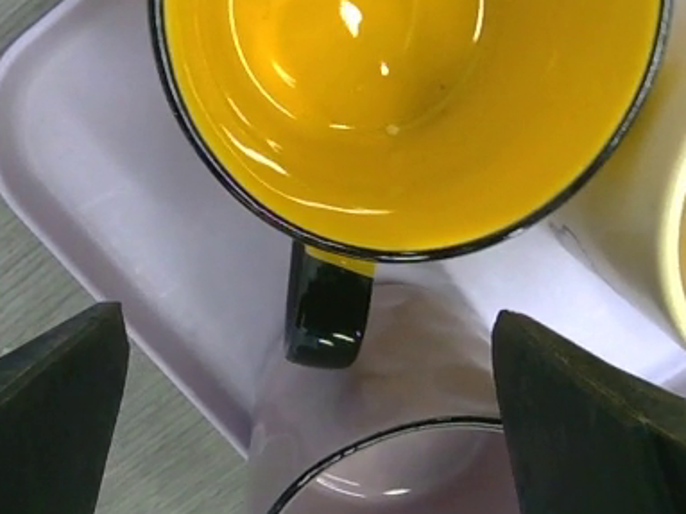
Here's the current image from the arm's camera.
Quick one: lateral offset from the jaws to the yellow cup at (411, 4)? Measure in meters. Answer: right by 0.025 meters
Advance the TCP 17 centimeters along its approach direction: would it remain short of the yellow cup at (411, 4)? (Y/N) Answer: N
